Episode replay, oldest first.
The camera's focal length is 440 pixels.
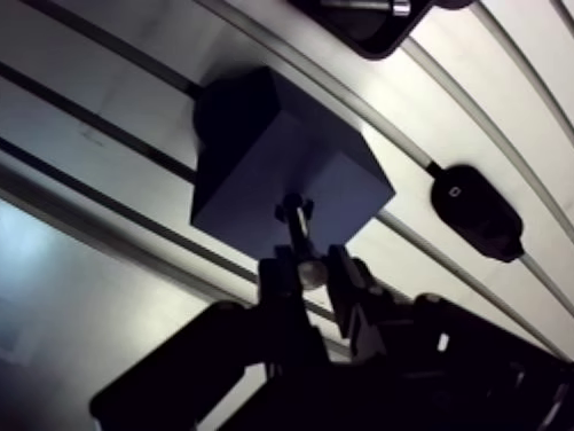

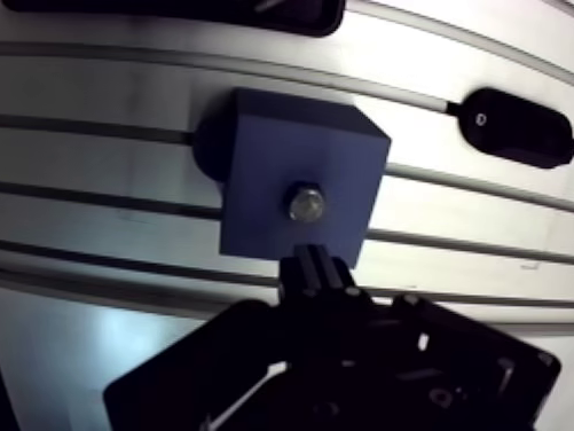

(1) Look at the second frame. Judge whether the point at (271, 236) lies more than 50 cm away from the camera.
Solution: no
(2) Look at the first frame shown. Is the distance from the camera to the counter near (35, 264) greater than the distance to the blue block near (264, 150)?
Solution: yes
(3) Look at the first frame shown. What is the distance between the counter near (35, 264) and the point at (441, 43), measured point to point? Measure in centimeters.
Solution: Close to 32.1 cm.
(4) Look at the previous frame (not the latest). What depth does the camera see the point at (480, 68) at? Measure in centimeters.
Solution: Estimated at 25.4 cm.
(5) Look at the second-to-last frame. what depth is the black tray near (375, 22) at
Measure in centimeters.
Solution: 22.1 cm from the camera.
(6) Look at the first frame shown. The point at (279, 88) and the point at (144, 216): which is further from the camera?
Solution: That's the point at (144, 216).
